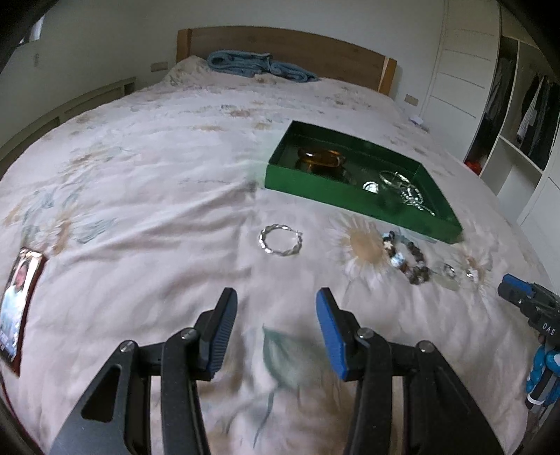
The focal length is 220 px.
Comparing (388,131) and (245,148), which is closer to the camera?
(245,148)

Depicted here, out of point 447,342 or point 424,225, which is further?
point 424,225

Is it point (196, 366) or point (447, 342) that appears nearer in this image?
point (196, 366)

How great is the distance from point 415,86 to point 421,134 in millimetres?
1223

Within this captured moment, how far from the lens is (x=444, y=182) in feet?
1.339

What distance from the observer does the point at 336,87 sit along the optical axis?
3.762 feet

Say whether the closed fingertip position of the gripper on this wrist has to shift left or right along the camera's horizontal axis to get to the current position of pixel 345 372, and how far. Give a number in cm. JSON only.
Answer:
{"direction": "right", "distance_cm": 2.4}

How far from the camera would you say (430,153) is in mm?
580

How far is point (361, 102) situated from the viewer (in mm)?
1088

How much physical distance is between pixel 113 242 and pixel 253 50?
1784 mm

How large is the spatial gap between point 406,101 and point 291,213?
2.235 m

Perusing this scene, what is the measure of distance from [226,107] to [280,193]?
1.486 feet

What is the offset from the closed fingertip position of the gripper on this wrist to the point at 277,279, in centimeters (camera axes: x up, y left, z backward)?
(-0.2, 0.0, -4.5)

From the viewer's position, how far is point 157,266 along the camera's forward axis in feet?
0.533

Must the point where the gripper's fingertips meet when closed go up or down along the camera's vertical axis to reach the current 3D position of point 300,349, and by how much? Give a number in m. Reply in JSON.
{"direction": "down", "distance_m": 0.047}

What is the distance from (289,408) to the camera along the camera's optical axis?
4.23 inches

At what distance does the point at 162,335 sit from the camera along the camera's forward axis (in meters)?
0.128

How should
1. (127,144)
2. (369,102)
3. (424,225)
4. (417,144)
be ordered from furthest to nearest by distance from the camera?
1. (369,102)
2. (417,144)
3. (127,144)
4. (424,225)

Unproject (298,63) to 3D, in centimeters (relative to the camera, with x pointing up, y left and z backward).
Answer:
(136.2, -16.6, -129.6)

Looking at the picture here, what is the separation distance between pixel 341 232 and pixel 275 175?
10.2cm

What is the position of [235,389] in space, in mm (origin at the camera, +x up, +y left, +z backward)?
(-102, 28, -114)

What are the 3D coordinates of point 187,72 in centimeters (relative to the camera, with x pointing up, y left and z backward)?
(105.6, 58.7, -100.7)

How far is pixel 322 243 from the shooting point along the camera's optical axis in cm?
21.0

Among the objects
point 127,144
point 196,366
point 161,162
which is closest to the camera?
point 196,366

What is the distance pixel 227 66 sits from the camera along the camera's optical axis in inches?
41.18

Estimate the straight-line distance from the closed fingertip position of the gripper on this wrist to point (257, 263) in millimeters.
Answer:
56

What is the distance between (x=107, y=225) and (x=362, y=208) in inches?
11.89
